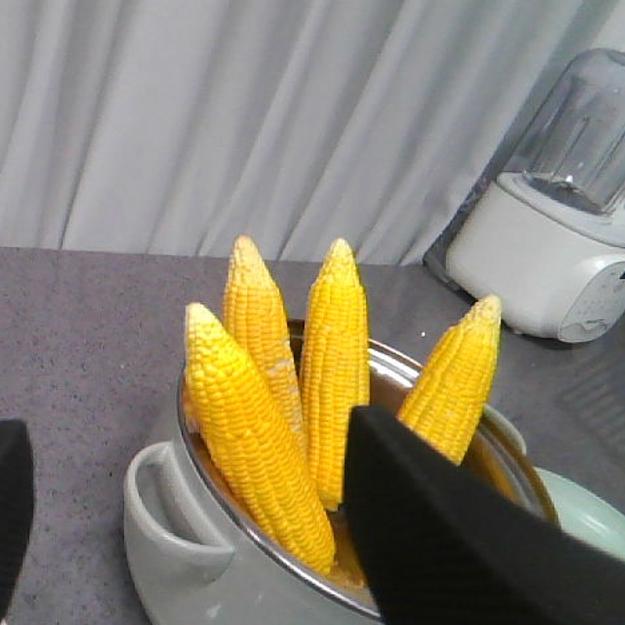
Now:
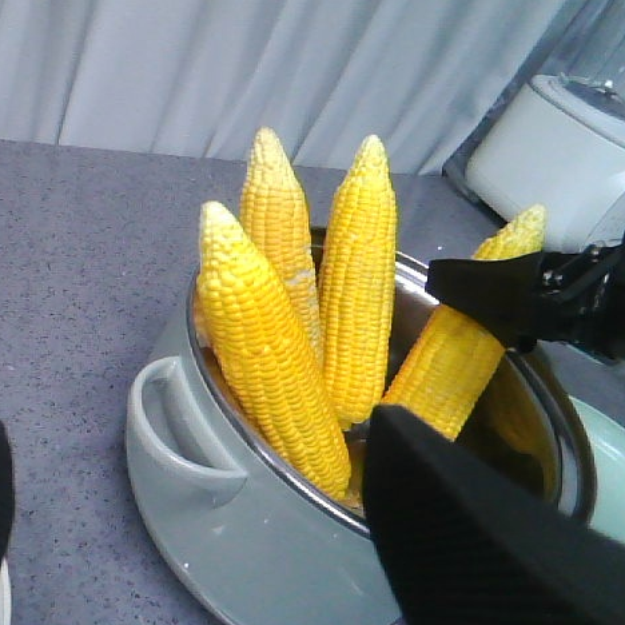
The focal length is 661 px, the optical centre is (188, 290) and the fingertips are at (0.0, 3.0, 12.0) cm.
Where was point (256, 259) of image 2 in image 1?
[235, 352]
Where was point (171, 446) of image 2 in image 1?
[164, 526]
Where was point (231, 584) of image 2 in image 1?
out of view
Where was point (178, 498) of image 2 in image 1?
[172, 577]
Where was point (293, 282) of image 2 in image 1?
[273, 371]
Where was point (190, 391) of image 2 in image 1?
[181, 474]
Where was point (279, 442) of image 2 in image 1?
[265, 520]
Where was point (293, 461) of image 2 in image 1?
[278, 538]
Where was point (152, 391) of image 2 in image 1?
[146, 475]
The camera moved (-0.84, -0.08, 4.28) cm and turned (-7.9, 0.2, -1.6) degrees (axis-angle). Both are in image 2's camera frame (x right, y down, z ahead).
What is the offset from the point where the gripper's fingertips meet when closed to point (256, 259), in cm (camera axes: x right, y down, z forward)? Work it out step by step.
Match in image 1: (235, 352)
Lens distortion: small
With the camera's turn undone = (235, 352) rotated by (7.9, -0.2, 1.6) degrees = (232, 262)
Disparity in x = 232 - 256 = -24 px
Pixels from centre = 232 - 188 = 44 px
Depth = (focal length * move right - pixels from centre * move ahead) / disparity = (661 * (-0.84) - 44 * 4.28) / (-24) = (-555.24 - 188.32) / (-24) = -743.56 / (-24) = 31.0 cm
Right of the camera = (x - centre x) * depth / focal length = (256 - 188) * 31.0 / 661 = 3.2 cm
Down from the camera = (y - centre y) * depth / focal length = (259 - 290) * 31.0 / 661 = -1.5 cm
Offset = (right, down, depth) - fingertips = (3.2, -1.5, 31.0) - (0.0, 3.0, 12.0) = (3.2, -4.5, 19.0) cm
Is that point where the fingertips would close? no
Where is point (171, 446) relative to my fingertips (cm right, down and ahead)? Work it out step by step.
Match in image 1: (164, 526)
Lens distortion: small, but the shift is too small to rely on once the turn is undone
Depth: about 33.1 cm
Right of the camera = (x - centre x) * depth / focal length = (171 - 188) * 33.1 / 661 = -0.9 cm
Down from the camera = (y - centre y) * depth / focal length = (446 - 290) * 33.1 / 661 = 7.8 cm
Offset = (right, down, depth) - fingertips = (-0.9, 7.8, 33.1) - (0.0, 3.0, 12.0) = (-0.9, 4.8, 21.1) cm
Is that point where the fingertips would close? no
